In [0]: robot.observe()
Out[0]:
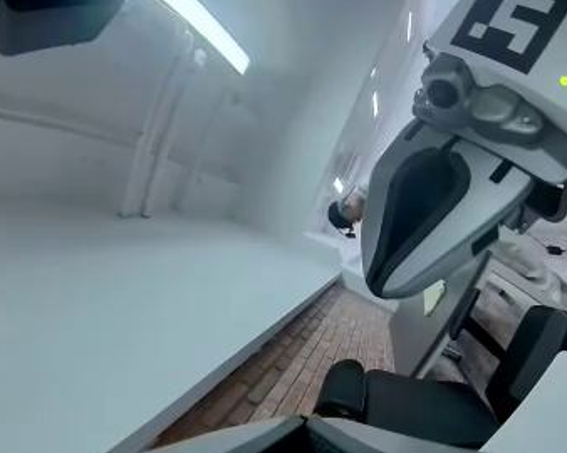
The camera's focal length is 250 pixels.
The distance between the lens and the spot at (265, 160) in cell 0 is 3.11 meters.
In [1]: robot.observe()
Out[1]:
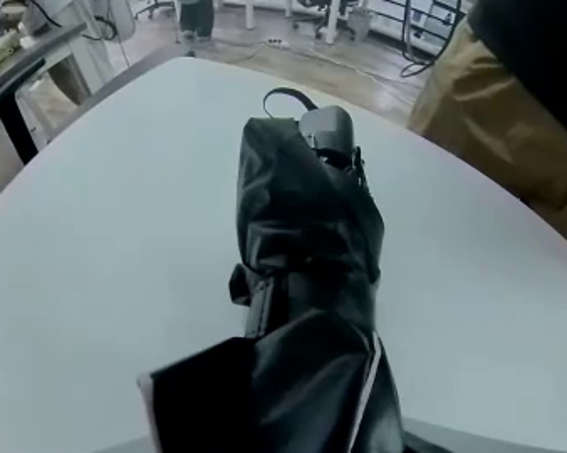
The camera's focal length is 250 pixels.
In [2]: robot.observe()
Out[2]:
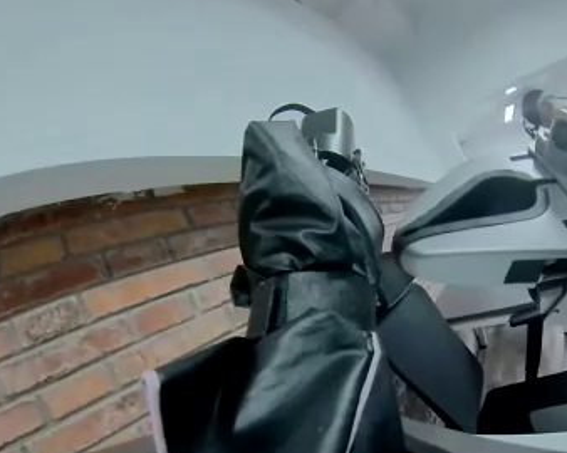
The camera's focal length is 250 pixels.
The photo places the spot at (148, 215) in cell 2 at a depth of 0.47 meters.
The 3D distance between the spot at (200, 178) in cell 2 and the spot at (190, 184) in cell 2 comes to 0.02 meters.
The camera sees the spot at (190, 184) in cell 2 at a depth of 0.51 meters.
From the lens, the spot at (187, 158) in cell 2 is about 0.42 meters away.
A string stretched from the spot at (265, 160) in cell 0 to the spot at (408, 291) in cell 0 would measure 3.11 meters.
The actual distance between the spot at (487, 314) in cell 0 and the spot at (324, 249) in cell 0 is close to 1.78 meters.
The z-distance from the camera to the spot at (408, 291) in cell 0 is 0.13 meters.
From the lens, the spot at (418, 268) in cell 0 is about 0.12 meters away.
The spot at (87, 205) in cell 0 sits 1.55 meters from the camera.
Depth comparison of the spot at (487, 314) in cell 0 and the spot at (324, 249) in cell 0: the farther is the spot at (324, 249) in cell 0.
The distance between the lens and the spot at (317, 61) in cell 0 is 2.94 meters.
